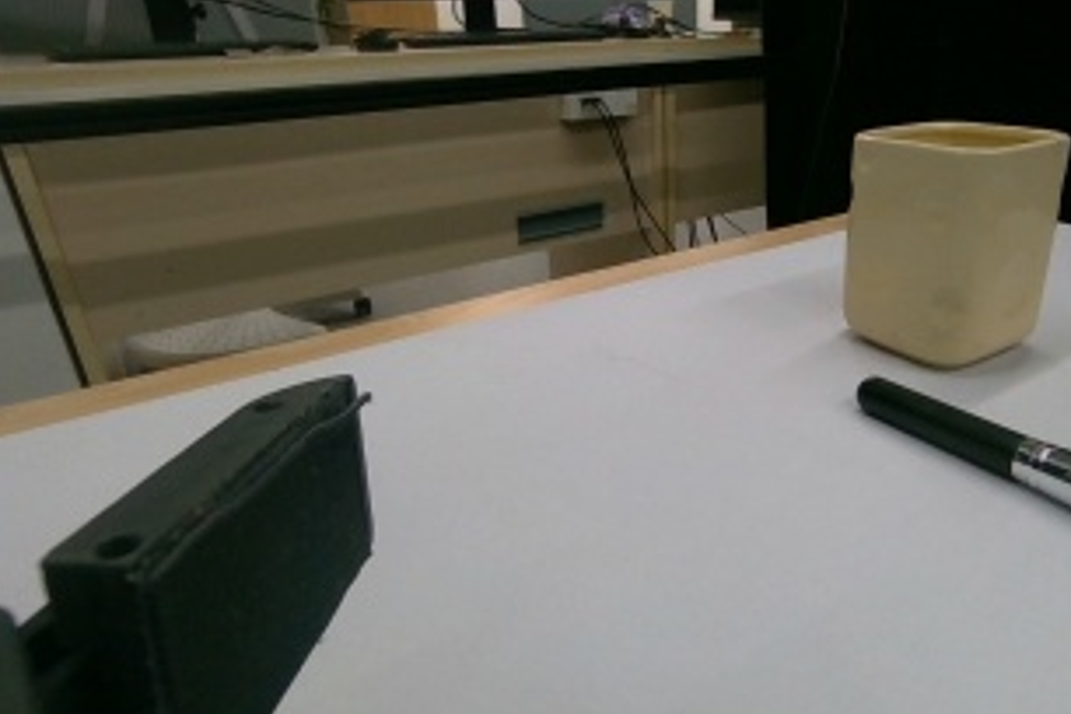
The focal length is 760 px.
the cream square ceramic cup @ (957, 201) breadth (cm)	9.4
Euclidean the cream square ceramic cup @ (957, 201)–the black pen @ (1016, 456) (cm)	12.0
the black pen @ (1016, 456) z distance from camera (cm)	27.8
